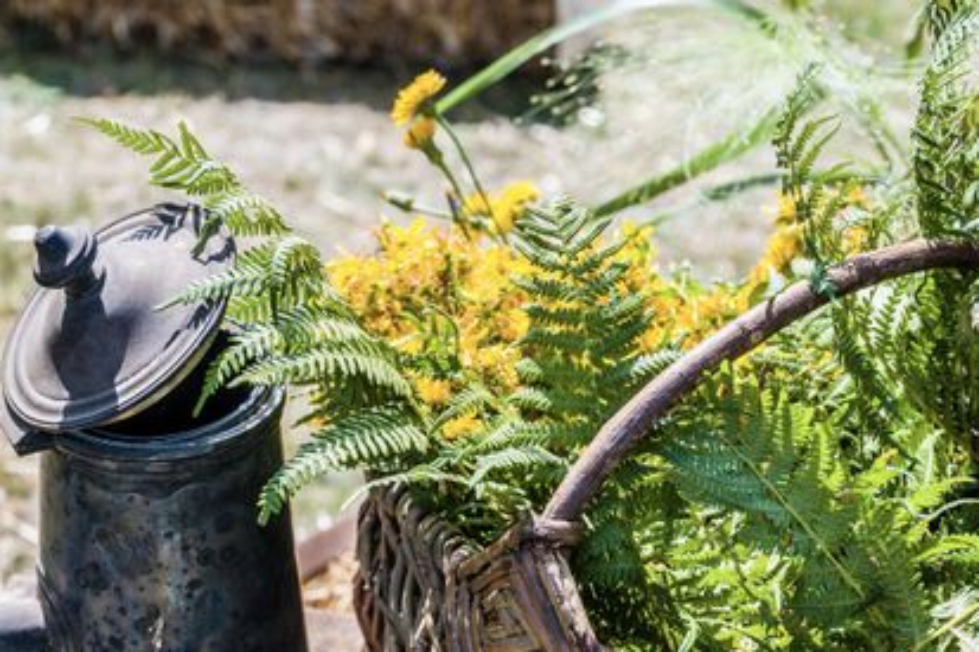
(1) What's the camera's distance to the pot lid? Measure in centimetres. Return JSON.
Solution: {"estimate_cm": 95.1}
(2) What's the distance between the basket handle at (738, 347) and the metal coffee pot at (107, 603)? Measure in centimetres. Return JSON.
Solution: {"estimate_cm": 25.1}
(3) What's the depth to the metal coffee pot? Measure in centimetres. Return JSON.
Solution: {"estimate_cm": 97.7}
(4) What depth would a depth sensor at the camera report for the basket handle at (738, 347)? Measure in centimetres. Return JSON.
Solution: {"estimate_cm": 91.6}
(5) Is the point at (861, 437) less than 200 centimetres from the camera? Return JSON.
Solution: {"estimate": true}
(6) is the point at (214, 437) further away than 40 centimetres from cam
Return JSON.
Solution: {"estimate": true}
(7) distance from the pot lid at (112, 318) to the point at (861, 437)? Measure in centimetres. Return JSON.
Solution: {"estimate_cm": 29.8}
